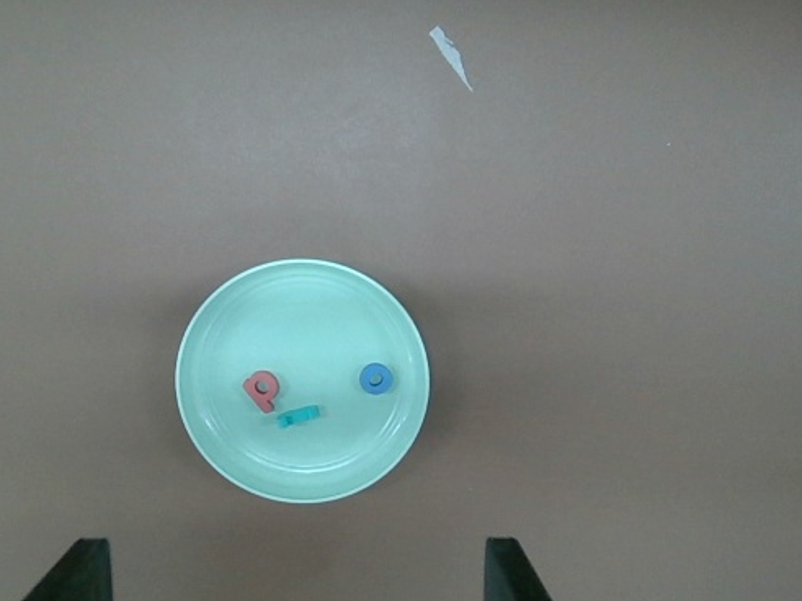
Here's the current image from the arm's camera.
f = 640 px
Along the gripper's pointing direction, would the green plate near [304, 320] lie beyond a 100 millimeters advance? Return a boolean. True
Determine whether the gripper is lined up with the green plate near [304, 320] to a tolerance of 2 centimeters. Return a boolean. False
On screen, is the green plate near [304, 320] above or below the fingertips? Above
